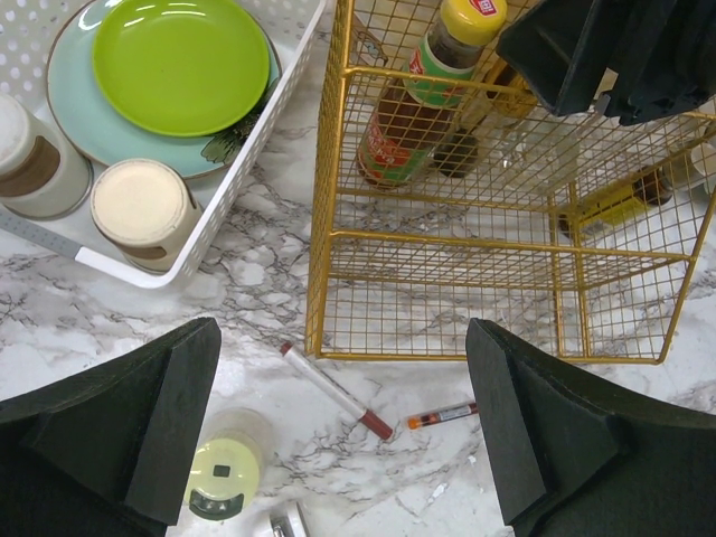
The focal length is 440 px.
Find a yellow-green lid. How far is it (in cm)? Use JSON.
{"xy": [473, 21], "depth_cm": 21.6}
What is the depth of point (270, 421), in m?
0.376
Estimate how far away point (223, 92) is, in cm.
40.2
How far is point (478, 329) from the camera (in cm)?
13.4
